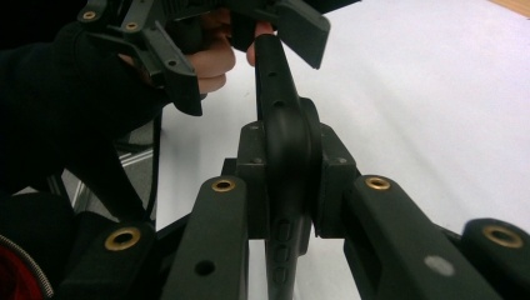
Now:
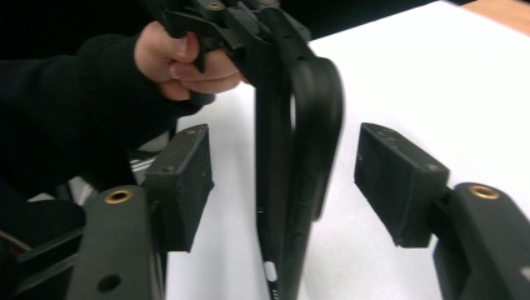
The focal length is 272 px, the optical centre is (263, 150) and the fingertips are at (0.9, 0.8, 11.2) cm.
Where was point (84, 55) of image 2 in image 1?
[62, 41]
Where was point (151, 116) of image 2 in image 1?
[135, 106]
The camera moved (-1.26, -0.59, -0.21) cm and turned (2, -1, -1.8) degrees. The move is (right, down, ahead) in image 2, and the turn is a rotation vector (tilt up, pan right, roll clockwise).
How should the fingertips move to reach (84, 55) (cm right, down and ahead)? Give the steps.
Match in image 1: (62, 41)
Lens distortion: small
Without the rotation = (62, 41) rotated by (-2, 1, 1.8) degrees = (75, 47)
Parallax in x = 75 − 84 = -9 px, too small to triangulate
Depth ≈ 25.3 cm
Right of the camera ≈ -16.9 cm
Down from the camera ≈ -9.0 cm
From the fingertips = (right, down, depth) − fingertips = (-16.9, -9.0, 25.3) − (0.9, 0.8, 11.2) = (-17.8, -9.8, 14.1) cm
Would the fingertips close on that exact spot? no
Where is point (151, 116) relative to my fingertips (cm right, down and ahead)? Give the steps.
Match in image 1: (135, 106)
Lens distortion: small
Without the rotation = (135, 106) rotated by (-2, 1, 1.8) degrees = (143, 112)
Parallax in x = 143 − 151 = -8 px, too small to triangulate
Depth ≈ 27.2 cm
Right of the camera = (x − centre x) × depth ÷ focal length = (151 − 263) × 27.2 ÷ 272 = -11.2 cm
Down from the camera = (y − centre y) × depth ÷ focal length = (116 − 150) × 27.2 ÷ 272 = -3.4 cm
From the fingertips = (right, down, depth) − fingertips = (-11.2, -3.4, 27.2) − (0.9, 0.8, 11.2) = (-12.1, -4.2, 16.0) cm
Would the fingertips close on that exact spot? no
